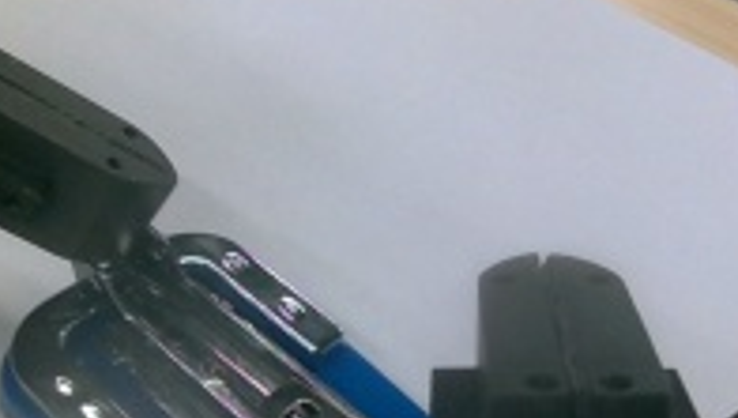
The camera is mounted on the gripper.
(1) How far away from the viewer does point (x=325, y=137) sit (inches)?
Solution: 9.7 inches.
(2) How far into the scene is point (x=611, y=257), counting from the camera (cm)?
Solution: 21.9 centimetres.
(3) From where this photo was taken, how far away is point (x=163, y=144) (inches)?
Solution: 9.3 inches.
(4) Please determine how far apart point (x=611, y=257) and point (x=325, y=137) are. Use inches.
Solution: 3.5 inches.
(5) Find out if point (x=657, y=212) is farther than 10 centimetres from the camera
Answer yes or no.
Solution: Yes.
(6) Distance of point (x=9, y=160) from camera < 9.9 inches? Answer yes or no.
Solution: Yes.
